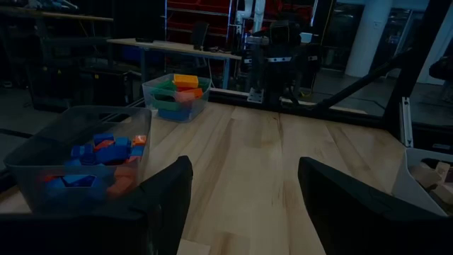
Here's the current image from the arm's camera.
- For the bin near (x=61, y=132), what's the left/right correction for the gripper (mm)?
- left by 292 millimeters
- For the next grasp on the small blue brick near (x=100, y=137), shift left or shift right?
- left
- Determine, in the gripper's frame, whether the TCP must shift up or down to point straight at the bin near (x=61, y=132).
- down
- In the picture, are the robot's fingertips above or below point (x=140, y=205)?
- above
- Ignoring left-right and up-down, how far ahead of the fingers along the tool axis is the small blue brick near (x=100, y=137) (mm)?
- 268 millimeters
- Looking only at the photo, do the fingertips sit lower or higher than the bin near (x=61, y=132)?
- lower
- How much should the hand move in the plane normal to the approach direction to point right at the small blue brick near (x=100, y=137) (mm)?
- left by 232 millimeters, down by 92 millimeters
